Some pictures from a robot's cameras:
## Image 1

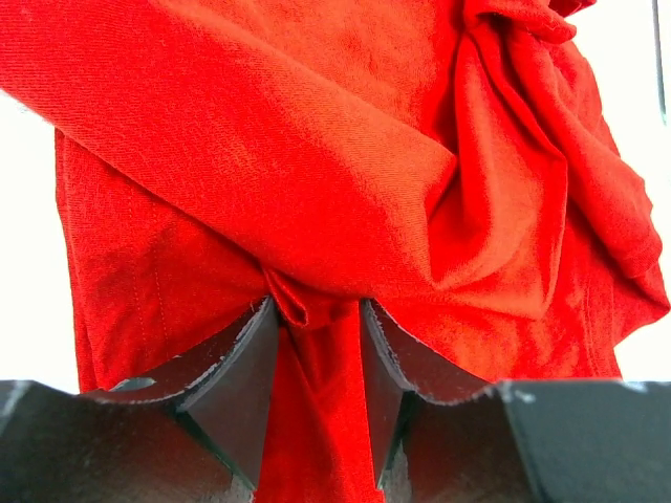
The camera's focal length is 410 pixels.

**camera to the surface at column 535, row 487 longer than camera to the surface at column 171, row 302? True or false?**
false

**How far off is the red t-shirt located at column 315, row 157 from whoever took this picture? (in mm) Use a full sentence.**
The range from the camera to the red t-shirt located at column 315, row 157 is 122 millimeters.

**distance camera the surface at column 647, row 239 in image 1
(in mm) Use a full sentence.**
The surface at column 647, row 239 in image 1 lies at roughly 250 millimeters from the camera.

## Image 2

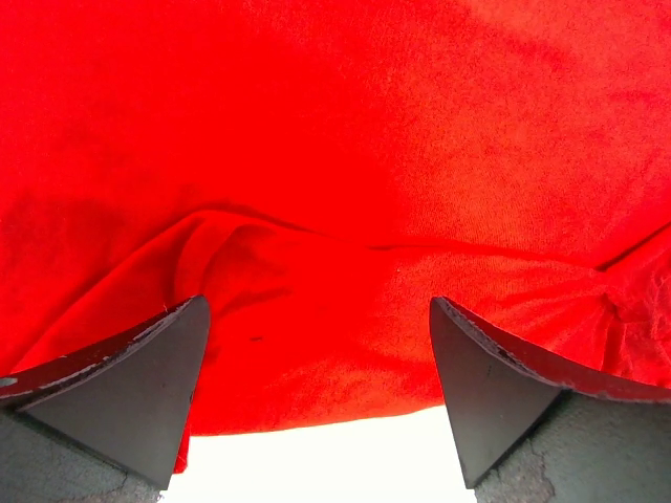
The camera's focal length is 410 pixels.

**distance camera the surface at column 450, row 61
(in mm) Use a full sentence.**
Seen from the camera, the surface at column 450, row 61 lies at a depth of 173 millimeters.

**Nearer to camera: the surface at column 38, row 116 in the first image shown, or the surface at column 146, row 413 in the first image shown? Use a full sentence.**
Of the surface at column 38, row 116 in the first image shown and the surface at column 146, row 413 in the first image shown, the one in front from the camera's view is the surface at column 146, row 413 in the first image shown.

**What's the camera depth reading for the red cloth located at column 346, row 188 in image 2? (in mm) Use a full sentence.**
From where the picture was taken, the red cloth located at column 346, row 188 in image 2 is about 176 millimeters away.

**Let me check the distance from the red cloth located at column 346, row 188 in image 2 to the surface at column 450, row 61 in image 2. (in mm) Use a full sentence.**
A straight line from the red cloth located at column 346, row 188 in image 2 to the surface at column 450, row 61 in image 2 would be 69 millimeters long.

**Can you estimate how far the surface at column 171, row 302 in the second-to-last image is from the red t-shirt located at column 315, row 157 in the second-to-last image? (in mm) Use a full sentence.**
The surface at column 171, row 302 in the second-to-last image lies at a distance from the red t-shirt located at column 315, row 157 in the second-to-last image of about 61 millimeters.

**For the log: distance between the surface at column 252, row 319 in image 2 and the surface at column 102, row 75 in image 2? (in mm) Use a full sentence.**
The segment joining the surface at column 252, row 319 in image 2 and the surface at column 102, row 75 in image 2 has a length of 104 millimeters.

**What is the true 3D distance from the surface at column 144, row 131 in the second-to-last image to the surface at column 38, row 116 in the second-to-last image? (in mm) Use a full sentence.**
A straight line from the surface at column 144, row 131 in the second-to-last image to the surface at column 38, row 116 in the second-to-last image would be 36 millimeters long.

